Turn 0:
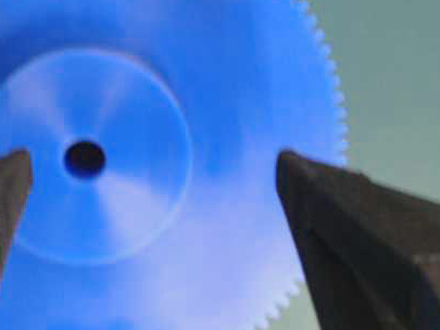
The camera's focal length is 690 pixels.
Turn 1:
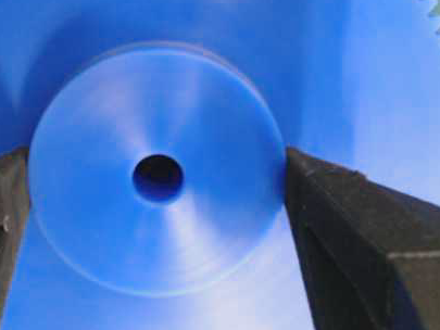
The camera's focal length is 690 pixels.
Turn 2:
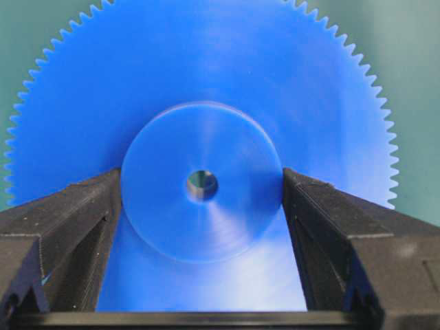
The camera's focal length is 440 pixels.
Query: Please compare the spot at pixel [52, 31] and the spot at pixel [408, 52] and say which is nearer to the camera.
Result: spot at pixel [408, 52]
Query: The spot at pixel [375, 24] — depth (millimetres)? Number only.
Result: 284
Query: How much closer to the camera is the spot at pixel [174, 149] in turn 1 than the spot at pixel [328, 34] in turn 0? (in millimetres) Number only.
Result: 41
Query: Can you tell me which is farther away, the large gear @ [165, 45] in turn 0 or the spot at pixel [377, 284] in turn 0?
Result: large gear @ [165, 45] in turn 0
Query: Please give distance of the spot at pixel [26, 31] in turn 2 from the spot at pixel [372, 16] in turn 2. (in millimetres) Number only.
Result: 249
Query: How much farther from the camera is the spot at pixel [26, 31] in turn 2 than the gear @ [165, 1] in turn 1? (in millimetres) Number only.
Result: 167
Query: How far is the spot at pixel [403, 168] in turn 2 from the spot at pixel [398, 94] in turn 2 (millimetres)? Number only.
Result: 47
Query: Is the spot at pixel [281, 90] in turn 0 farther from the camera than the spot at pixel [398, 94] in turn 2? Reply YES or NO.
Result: NO
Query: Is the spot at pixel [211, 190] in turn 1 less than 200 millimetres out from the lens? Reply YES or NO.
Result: YES
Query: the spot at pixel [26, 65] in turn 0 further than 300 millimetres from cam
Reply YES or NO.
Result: NO
